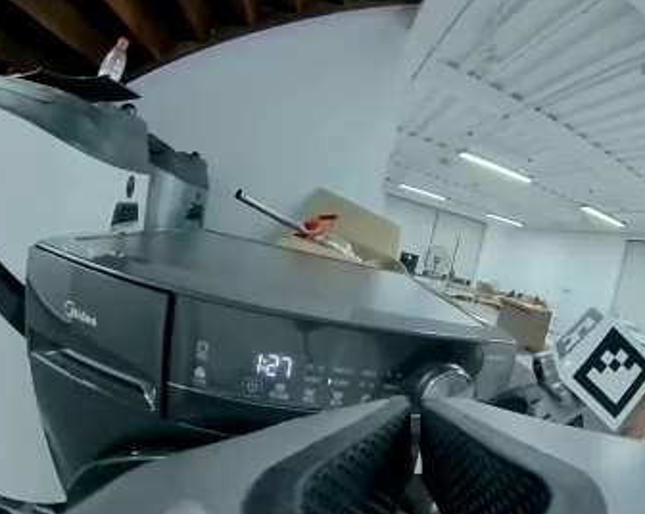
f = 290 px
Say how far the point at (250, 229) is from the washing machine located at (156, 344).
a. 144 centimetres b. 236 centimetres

a. 144 centimetres

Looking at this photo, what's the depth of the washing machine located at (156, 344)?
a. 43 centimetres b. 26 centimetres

b. 26 centimetres

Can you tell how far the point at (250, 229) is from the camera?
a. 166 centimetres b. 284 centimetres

a. 166 centimetres

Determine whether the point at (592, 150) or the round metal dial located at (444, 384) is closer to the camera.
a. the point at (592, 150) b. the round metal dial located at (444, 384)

b. the round metal dial located at (444, 384)

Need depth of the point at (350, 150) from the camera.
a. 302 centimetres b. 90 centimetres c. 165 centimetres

c. 165 centimetres

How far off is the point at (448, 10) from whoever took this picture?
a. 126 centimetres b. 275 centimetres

a. 126 centimetres

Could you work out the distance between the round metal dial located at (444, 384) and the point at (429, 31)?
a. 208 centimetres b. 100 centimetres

a. 208 centimetres

